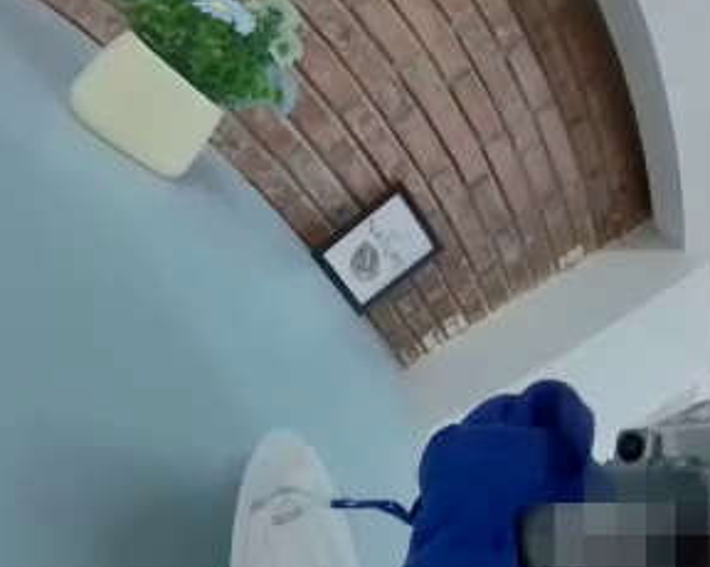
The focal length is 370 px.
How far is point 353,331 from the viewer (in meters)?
0.608

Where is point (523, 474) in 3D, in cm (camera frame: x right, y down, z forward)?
(6.5, 6.4, 12.4)

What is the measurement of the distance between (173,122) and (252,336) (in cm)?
19.3

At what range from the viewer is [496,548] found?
11.3 cm

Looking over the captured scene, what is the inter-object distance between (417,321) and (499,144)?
390mm

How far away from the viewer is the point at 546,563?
107 mm

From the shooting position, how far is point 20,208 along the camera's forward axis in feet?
0.476

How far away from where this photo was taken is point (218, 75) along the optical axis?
0.998 ft

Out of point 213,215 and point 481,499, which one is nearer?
point 481,499

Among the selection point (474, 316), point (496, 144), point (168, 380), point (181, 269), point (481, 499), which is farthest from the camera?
point (474, 316)

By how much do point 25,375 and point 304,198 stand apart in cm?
61.6

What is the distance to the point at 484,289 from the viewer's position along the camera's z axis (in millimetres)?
859

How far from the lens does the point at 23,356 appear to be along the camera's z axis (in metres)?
0.099

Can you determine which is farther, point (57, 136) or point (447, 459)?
point (57, 136)

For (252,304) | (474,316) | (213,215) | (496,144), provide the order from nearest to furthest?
(252,304) < (213,215) < (496,144) < (474,316)

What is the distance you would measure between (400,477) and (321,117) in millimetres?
552

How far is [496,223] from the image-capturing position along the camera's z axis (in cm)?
78.7

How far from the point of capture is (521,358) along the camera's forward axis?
769mm

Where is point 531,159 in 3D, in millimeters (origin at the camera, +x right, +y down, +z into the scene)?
(334, -244, 739)

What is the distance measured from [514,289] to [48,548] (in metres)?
0.927

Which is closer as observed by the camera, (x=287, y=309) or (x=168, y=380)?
(x=168, y=380)

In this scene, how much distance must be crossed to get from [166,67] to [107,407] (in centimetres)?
27.0

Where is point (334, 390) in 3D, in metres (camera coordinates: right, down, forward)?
(-0.018, 0.103, 0.357)
